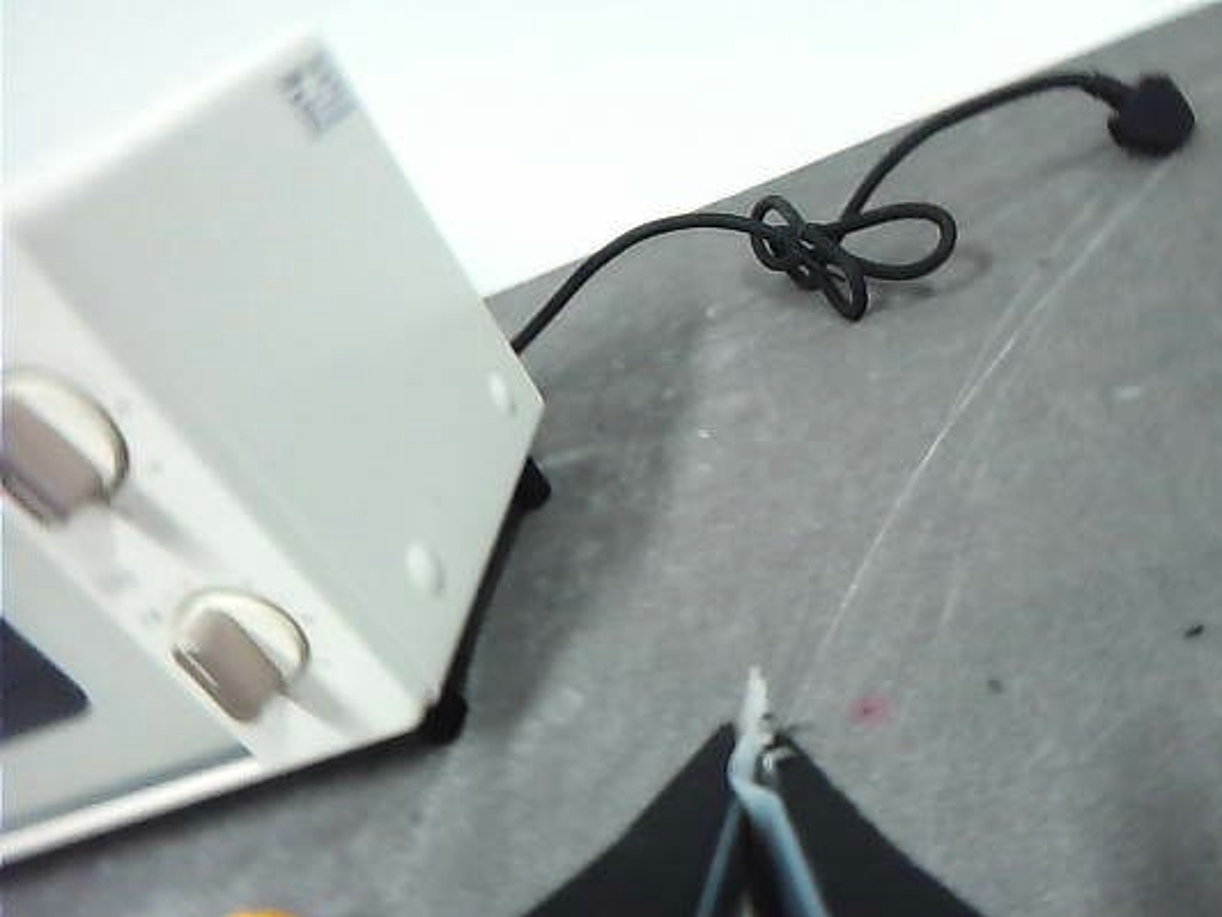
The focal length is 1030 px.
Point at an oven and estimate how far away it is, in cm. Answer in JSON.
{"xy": [279, 345], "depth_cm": 30.6}
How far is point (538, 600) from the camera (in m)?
0.41
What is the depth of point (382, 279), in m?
0.38
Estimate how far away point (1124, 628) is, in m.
0.28
